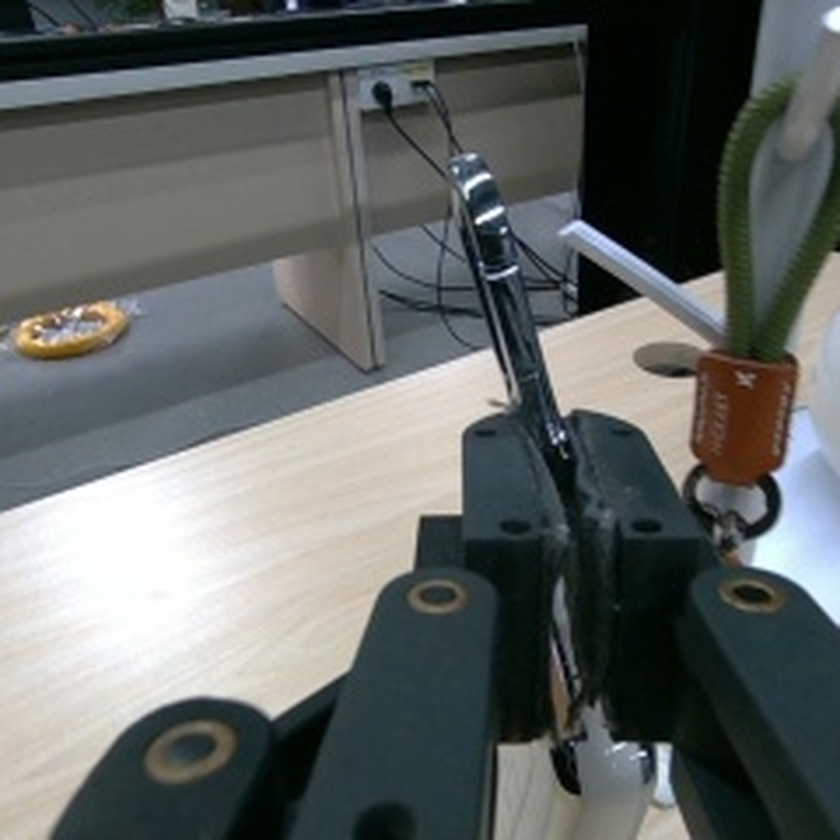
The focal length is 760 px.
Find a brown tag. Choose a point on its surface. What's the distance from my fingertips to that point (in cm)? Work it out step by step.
Where the fingertips would meet: at (551, 470), depth ≈ 11.4 cm
Brown tag: at (747, 390), depth ≈ 19.1 cm
Ahead = object depth − fingertip depth = 19.1 − 11.4 = 7.7 cm
Right of the fingertips ≈ 5.6 cm
Down from the fingertips ≈ -1.5 cm
Straight-line distance = √(ahead² + right² + down²) = √(7.7² + 5.6² + (-1.5)²) = 9.6 cm
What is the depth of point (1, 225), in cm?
129.3
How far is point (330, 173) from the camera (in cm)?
158.1
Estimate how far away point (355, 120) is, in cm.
154.1
